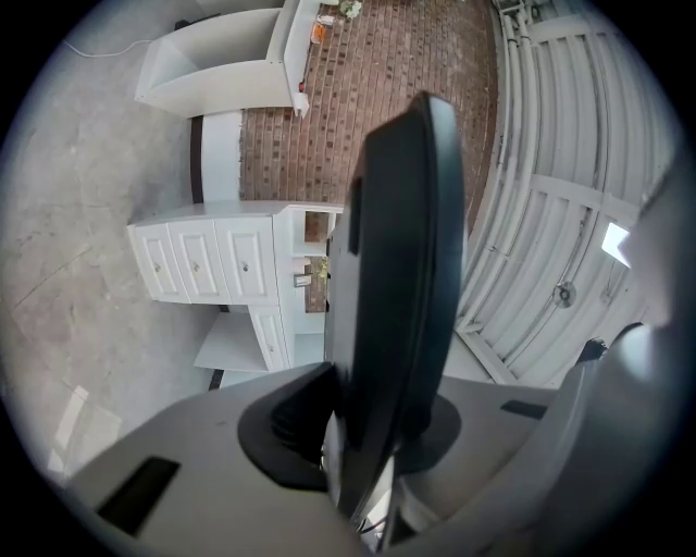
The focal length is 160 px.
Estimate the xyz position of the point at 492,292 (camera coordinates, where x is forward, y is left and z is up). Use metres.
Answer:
(1.516, -1.674, -0.168)

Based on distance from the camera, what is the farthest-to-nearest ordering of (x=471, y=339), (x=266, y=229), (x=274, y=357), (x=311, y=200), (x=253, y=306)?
1. (x=471, y=339)
2. (x=311, y=200)
3. (x=274, y=357)
4. (x=253, y=306)
5. (x=266, y=229)

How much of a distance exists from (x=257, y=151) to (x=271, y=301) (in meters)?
0.930

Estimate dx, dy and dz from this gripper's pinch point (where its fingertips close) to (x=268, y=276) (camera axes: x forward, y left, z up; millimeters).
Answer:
(477, 303, 56)

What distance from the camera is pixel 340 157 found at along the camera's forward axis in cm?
91.7

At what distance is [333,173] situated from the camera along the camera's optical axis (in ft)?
3.166

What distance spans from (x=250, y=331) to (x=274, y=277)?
0.853m

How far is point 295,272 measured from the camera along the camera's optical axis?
1.190 m

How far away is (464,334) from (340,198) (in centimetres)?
195.9

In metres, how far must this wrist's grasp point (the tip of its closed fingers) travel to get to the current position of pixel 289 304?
0.912

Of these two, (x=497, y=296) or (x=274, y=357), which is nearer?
(x=274, y=357)

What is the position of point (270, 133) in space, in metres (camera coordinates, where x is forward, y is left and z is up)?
(0.756, 0.463, 0.883)

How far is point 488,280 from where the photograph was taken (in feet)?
4.040

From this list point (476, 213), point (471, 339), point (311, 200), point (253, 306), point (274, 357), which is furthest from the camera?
point (471, 339)

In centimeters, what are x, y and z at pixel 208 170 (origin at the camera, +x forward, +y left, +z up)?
(75.4, 88.4, 69.0)

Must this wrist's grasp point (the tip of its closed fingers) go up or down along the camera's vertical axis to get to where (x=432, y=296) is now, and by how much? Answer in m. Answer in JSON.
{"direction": "up", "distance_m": 0.049}

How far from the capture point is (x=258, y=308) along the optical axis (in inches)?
25.56

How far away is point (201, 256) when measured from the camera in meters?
0.492

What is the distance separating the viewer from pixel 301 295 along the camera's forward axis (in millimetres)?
1313

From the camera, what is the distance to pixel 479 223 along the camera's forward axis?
4.330 feet

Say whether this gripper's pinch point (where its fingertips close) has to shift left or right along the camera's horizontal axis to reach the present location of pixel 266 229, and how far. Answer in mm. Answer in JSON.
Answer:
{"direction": "left", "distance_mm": 269}

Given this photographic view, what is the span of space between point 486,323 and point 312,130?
2.487m

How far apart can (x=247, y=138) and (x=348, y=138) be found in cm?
63.7

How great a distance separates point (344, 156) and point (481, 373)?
2341 millimetres

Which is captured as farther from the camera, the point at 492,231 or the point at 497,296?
the point at 497,296

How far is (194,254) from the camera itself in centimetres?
48.1

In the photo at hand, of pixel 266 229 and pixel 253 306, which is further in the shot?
pixel 253 306
